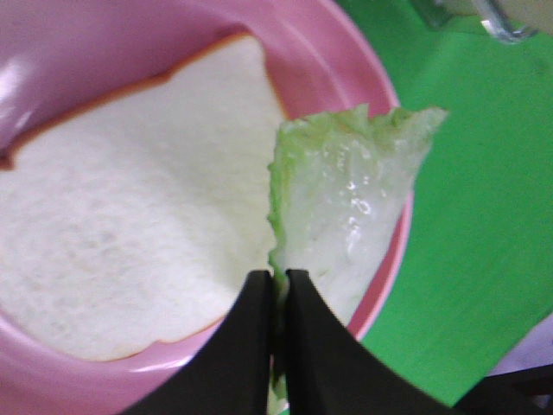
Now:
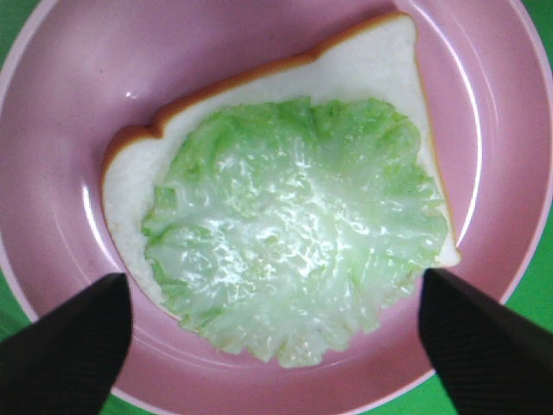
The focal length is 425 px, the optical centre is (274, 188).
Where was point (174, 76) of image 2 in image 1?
[26, 104]
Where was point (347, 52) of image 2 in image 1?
[198, 72]
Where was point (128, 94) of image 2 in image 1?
out of view
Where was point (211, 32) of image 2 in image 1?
[59, 58]
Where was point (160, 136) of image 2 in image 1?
[13, 167]
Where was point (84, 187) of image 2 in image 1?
out of view
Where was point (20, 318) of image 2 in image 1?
out of view
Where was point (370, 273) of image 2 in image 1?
hidden
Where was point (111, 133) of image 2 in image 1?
out of view
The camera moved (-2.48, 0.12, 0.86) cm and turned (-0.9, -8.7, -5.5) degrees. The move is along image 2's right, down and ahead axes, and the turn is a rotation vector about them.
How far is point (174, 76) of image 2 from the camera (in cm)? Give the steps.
Same point in image 1: (26, 104)
Lens distortion: small
Corrected for the turn = (26, 104) rotated by (0.9, 8.7, 5.5) degrees = (114, 84)
Shift in x = 114 - 174 = -60 px
Pixels from centre = 114 - 274 = -160 px
Depth = (focal length * move right - pixels from centre * move ahead) / shift = (425 * (-2.48) - (-160) * 0.86) / (-60) = (-1054 - (-137.6)) / (-60) = -916.4 / (-60) = 15.3 cm
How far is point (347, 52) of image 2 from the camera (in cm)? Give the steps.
Same point in image 1: (198, 72)
Lens distortion: small
Corrected for the turn = (198, 72) rotated by (0.9, 8.7, 5.5) degrees = (275, 63)
Shift in x = 275 - 347 = -72 px
Pixels from centre = 275 - 274 = 1 px
Depth = (focal length * move right - pixels from centre * move ahead) / shift = (425 * (-2.48) - 1 * 0.86) / (-72) = (-1054 - 0.86) / (-72) = -1054.86 / (-72) = 14.7 cm
